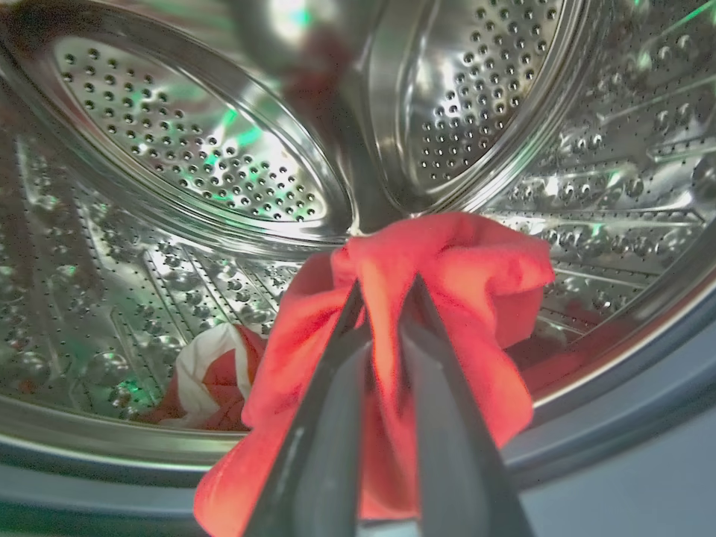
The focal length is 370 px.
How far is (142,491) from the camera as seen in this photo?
7.43 inches

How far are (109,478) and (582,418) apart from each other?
0.22 metres

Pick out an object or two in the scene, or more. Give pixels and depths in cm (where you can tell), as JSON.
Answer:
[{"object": "red garment", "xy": [444, 269]}, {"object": "grey door seal", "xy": [708, 343], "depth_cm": 11.7}]

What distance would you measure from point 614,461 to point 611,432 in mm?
11

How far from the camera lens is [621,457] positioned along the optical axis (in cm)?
13.5

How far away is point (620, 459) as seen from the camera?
13.5 cm

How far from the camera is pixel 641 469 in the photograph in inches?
5.06

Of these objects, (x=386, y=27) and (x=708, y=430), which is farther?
(x=386, y=27)

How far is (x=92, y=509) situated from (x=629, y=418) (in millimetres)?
234

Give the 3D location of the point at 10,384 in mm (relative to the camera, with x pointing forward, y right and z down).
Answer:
(181, -161, 54)

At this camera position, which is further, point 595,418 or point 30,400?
point 30,400

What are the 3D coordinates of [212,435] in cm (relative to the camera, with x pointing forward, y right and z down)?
(22.3, -8.3, 9.7)

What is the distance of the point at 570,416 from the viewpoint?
0.509 feet

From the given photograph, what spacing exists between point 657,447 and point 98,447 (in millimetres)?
249

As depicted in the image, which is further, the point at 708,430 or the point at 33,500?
the point at 33,500

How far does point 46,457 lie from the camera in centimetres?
17.4

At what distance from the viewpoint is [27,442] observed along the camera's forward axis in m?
0.17

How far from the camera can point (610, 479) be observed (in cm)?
13.6
